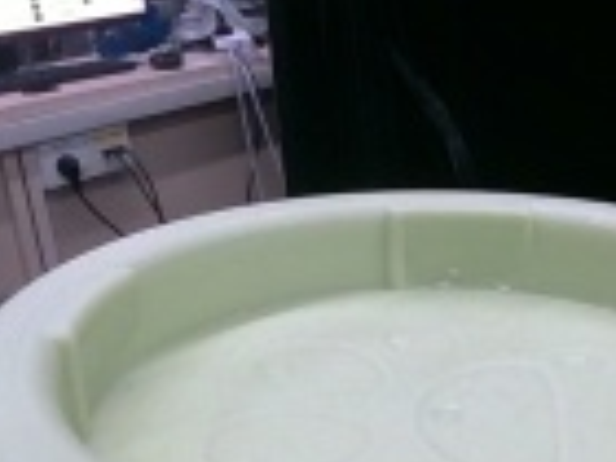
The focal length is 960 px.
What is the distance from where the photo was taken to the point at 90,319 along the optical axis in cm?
9.1

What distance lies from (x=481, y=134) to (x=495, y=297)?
1413mm

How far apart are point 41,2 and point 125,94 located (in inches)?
15.29

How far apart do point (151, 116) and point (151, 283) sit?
1707mm

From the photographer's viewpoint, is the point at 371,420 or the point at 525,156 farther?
the point at 525,156

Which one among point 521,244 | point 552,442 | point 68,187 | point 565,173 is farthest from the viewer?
point 68,187

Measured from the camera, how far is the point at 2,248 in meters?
1.666

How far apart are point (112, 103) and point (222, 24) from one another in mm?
433

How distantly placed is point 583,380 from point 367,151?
147.2 cm

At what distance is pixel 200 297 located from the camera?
0.356 feet

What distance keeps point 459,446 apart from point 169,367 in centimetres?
3.1

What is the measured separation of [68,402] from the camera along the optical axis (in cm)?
8.2

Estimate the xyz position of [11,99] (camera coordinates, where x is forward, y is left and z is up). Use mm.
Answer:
(1729, 523, 232)

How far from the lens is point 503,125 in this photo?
4.772 feet

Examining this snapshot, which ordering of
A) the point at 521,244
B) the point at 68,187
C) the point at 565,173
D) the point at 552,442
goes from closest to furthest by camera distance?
the point at 552,442
the point at 521,244
the point at 565,173
the point at 68,187

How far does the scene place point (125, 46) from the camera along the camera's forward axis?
2.065 m

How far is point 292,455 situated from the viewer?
0.279 ft

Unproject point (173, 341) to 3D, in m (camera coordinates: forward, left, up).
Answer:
(0.105, 0.014, -0.012)

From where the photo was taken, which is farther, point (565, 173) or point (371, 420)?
point (565, 173)

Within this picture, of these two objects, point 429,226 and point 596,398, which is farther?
point 429,226

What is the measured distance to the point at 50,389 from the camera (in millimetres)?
78

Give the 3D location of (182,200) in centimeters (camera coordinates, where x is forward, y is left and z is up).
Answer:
(184.2, 23.6, 5.7)

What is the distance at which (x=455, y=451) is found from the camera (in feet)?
0.276
